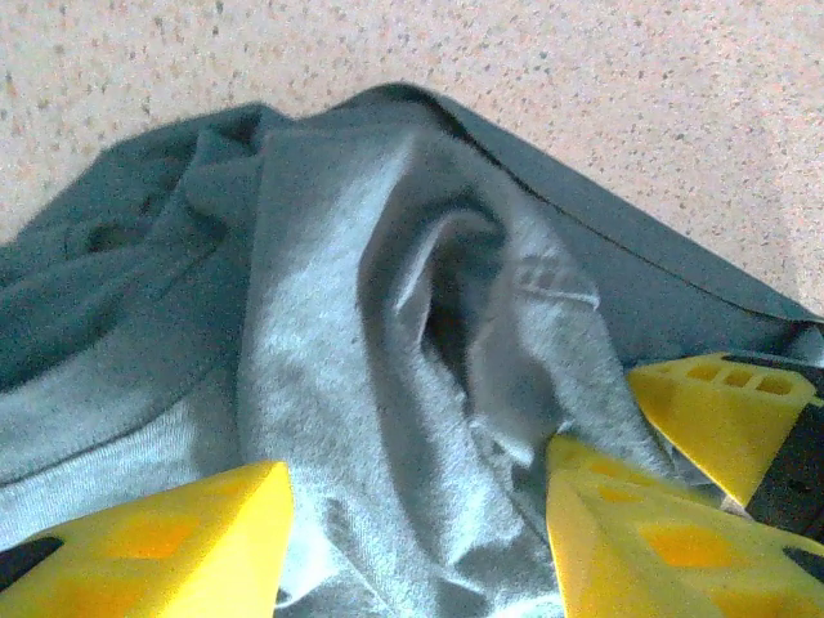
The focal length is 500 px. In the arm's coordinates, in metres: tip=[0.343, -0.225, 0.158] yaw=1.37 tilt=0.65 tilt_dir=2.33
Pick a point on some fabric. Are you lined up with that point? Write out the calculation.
Fabric: at (301, 237)
Where the gripper would land if lowered straight down: (292, 398)
Gap right in the picture ≈ -0.014 m
Gap up in the picture ≈ 0.054 m
Picture right, in the arm's axes = (cos(yaw), sin(yaw)) = (cos(1.37), sin(1.37)) = (0.199, 0.980)
Picture up, in the arm's axes = (-sin(yaw), cos(yaw)) = (-0.980, 0.199)
Move = gap right × picture right + gap up × picture up = -0.014 × (0.199, 0.980) + 0.054 × (-0.980, 0.199) = (-0.056, -0.003) m
Target = tip + move = (0.343, -0.225) + (-0.056, -0.003) = (0.287, -0.228) m
Distance to move = √((-0.056)² + (-0.003)²) = 0.056 m
Lined up (within 0.02 m)? 0.056 ≥ 0.02, so no
